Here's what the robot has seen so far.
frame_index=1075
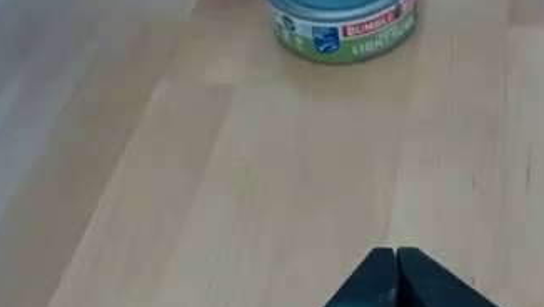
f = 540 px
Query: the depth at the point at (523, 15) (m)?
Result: 0.27 m
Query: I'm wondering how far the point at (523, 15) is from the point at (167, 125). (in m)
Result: 0.19 m
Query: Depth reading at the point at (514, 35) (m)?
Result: 0.27 m
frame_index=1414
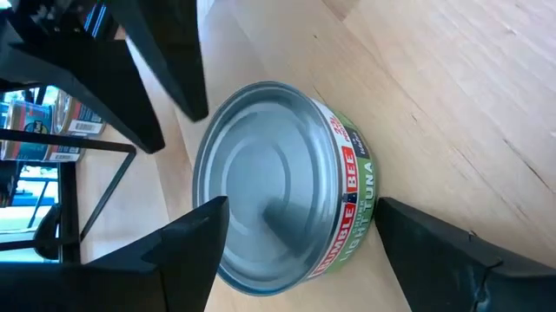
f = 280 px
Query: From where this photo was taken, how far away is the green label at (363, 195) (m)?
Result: 0.10 m
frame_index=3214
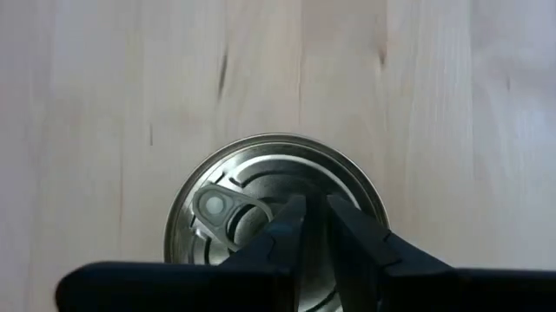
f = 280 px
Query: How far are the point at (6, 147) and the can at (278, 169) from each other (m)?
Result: 0.14 m
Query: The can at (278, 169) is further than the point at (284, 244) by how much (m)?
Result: 0.06 m
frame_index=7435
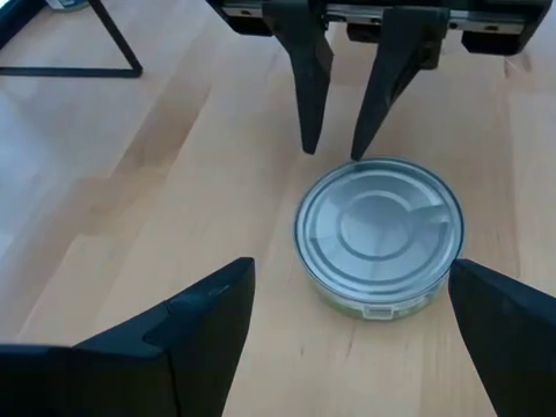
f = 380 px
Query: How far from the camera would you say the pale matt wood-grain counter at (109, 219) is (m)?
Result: 0.27 m
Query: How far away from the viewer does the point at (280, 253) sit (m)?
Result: 0.23 m
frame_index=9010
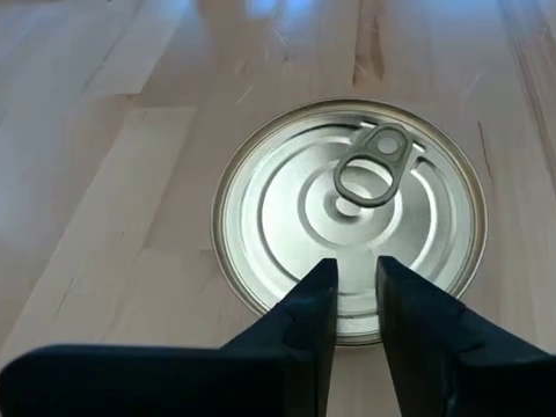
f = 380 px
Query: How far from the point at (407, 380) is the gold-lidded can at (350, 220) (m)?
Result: 0.05 m
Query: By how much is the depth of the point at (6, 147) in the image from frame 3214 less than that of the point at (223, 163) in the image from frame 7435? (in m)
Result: 0.13 m
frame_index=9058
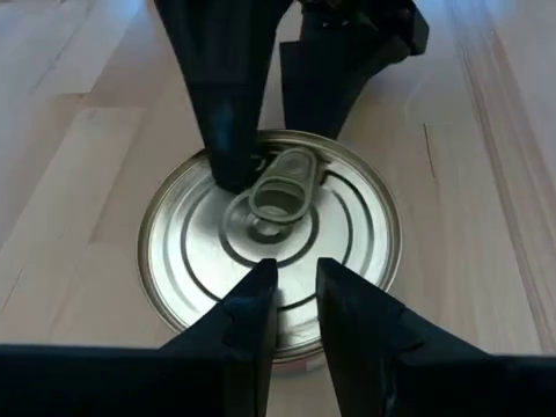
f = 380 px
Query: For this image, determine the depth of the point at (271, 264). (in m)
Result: 0.10 m
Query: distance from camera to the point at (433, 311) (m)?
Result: 0.13 m
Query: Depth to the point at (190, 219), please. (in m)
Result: 0.12 m
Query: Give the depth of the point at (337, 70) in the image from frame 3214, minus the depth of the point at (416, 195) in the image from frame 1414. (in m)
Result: 0.05 m
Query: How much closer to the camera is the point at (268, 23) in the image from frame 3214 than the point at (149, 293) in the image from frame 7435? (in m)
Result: 0.08 m
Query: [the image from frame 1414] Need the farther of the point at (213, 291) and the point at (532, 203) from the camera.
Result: the point at (213, 291)
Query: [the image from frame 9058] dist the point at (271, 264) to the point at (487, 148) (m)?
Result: 0.12 m
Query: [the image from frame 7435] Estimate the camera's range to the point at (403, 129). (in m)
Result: 0.26 m
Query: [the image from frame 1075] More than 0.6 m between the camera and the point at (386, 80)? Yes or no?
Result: no
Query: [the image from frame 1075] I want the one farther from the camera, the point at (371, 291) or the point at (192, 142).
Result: the point at (192, 142)
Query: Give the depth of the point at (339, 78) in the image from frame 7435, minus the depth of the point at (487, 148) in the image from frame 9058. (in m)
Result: 0.14 m
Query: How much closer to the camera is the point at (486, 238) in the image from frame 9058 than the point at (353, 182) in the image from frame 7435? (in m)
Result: 0.05 m
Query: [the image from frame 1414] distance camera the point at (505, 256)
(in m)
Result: 0.06 m
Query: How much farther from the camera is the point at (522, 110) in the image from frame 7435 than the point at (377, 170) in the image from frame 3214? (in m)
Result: 0.11 m
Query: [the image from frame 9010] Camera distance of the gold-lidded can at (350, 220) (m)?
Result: 0.11 m
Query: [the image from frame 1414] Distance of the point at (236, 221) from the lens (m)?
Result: 0.12 m
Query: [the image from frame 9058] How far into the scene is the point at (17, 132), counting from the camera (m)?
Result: 0.19 m
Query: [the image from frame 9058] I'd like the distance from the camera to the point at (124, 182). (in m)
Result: 0.17 m
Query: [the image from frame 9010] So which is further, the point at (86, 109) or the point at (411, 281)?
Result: the point at (86, 109)
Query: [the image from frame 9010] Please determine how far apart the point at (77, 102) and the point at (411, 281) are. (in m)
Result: 0.21 m
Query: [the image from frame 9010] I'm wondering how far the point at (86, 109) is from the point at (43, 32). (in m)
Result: 0.10 m
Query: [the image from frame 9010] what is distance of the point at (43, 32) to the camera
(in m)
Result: 0.27 m
